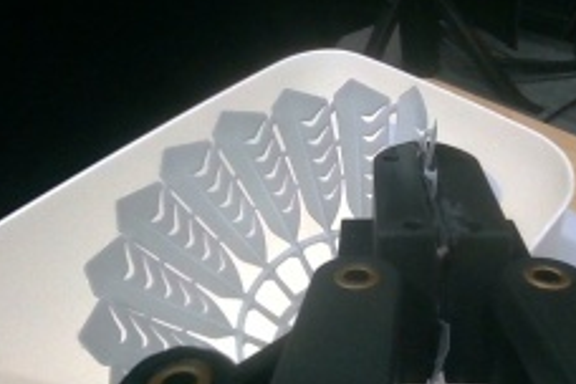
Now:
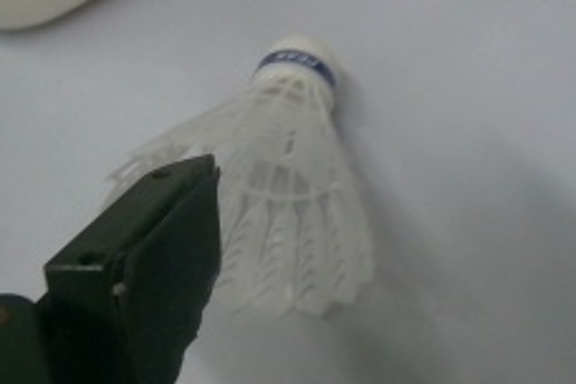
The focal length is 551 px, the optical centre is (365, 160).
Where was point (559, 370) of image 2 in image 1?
out of view
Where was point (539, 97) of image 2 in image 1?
out of view
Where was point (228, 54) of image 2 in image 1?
out of view
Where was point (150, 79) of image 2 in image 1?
out of view
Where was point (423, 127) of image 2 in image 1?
out of view
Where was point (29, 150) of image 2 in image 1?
out of view
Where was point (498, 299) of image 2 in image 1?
out of view
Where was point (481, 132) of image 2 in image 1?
out of view
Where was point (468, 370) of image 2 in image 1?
out of view
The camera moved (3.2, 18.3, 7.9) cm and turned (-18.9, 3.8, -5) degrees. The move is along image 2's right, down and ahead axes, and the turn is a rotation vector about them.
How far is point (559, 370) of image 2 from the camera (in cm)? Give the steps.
Match in image 1: out of view, so can't triangulate
Estimated depth ≈ 14.6 cm
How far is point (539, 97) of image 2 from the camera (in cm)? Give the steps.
Match in image 1: out of view, so can't triangulate
Estimated depth ≈ 18.6 cm
